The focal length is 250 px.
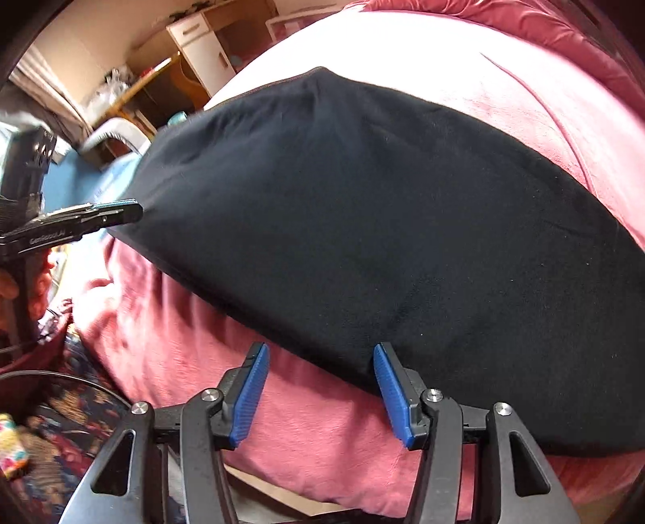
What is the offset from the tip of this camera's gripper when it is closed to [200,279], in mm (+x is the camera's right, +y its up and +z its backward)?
(-79, 38, -19)

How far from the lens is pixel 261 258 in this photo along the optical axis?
0.142 meters

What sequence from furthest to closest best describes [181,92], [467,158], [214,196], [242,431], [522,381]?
[181,92]
[214,196]
[467,158]
[522,381]
[242,431]

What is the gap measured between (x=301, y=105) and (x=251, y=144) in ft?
0.203

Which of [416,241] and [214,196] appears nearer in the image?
[416,241]

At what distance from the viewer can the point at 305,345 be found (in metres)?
0.122

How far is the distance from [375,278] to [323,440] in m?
0.090

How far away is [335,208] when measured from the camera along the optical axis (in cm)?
14.3

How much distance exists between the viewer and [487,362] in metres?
0.097

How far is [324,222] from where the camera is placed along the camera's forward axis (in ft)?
0.464

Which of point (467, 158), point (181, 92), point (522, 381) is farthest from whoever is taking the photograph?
point (181, 92)

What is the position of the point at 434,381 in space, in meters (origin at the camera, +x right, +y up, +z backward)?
(0.055, -0.048, -0.104)

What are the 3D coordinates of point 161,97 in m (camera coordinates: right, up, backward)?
(-0.902, 1.038, -0.875)

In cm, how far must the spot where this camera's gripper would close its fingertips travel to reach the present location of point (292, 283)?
4.0

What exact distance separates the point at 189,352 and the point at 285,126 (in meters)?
0.192

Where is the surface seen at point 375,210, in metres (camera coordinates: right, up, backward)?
(0.031, 0.041, -0.136)

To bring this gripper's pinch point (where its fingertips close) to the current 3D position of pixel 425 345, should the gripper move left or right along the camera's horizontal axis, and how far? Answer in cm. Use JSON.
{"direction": "right", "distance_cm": 4.8}

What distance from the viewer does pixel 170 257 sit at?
16.0 cm

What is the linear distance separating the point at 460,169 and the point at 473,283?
80mm

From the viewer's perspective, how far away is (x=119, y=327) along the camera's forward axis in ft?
0.551

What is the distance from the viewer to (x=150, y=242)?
0.171 m

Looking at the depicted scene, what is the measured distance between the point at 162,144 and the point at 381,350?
354 mm

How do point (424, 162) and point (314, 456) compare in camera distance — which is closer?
point (314, 456)

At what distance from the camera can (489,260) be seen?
4.43 inches

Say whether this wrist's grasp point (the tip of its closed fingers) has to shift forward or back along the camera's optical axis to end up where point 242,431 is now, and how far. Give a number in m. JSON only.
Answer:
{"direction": "back", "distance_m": 0.062}

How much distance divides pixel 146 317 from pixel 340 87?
0.882 ft

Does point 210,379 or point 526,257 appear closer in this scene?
point 526,257
